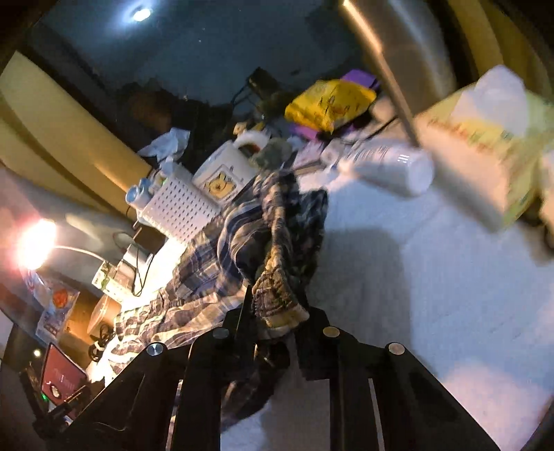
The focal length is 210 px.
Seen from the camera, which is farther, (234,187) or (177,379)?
(234,187)

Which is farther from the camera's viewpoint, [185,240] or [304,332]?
[185,240]

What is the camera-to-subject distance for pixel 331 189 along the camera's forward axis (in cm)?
20.6

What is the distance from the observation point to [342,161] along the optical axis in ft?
0.655

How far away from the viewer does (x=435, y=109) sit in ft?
0.310

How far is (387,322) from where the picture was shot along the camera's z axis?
0.102 m

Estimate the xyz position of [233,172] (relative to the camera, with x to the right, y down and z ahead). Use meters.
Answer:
(-0.064, -0.100, 0.315)

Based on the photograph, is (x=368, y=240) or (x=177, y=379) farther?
(x=368, y=240)

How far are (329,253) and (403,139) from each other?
146 millimetres

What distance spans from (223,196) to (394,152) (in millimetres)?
264

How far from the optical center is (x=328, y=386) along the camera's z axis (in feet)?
0.327

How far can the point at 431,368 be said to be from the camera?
0.227 ft

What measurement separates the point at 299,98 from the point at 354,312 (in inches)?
11.43

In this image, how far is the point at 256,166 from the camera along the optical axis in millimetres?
290

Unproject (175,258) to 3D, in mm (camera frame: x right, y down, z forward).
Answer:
(-191, 42, 373)

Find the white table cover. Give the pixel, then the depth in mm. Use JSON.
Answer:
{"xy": [433, 278], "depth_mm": 97}

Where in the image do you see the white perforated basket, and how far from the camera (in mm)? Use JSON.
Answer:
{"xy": [180, 208], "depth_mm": 320}

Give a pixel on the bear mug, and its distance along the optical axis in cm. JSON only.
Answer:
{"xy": [225, 173], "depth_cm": 31.0}

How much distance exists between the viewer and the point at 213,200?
13.45 inches

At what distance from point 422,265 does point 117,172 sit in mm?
466
